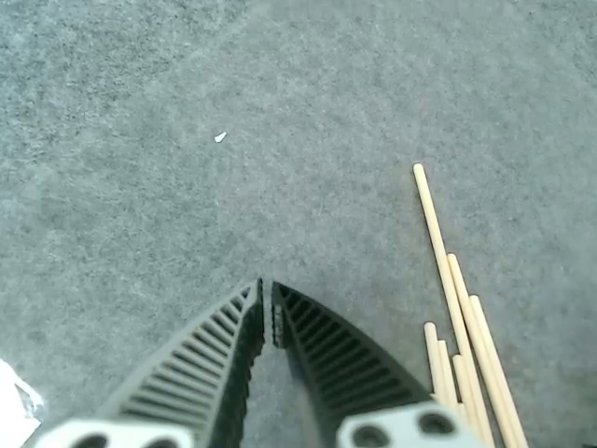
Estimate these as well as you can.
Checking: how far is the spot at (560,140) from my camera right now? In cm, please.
28.6 cm
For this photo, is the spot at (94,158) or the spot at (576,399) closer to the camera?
the spot at (94,158)
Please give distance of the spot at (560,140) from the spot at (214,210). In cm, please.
23.8 cm
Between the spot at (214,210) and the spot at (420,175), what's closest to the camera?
the spot at (214,210)
